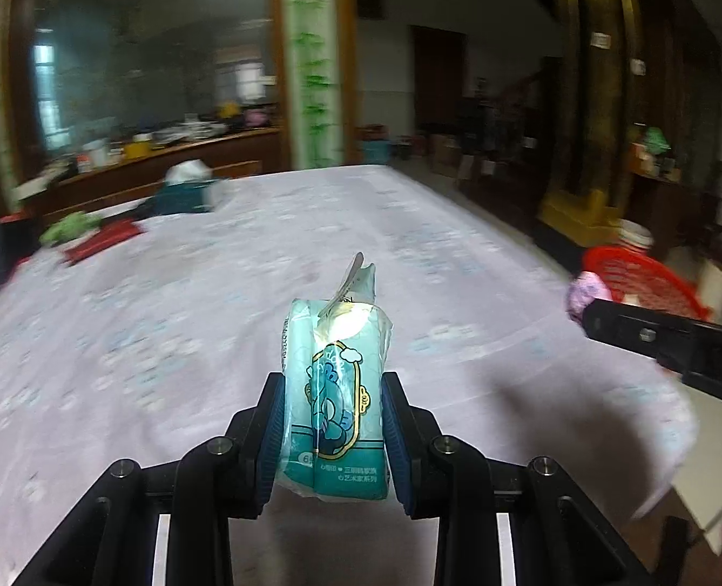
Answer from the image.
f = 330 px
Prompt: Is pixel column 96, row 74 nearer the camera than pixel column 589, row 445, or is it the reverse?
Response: pixel column 589, row 445

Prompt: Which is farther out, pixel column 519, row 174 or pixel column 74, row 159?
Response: pixel column 519, row 174

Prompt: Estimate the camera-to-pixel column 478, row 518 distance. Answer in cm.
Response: ~5.4 centimeters

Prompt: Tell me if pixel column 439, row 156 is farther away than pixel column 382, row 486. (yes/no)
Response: yes

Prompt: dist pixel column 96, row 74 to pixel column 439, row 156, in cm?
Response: ~353.0 centimeters

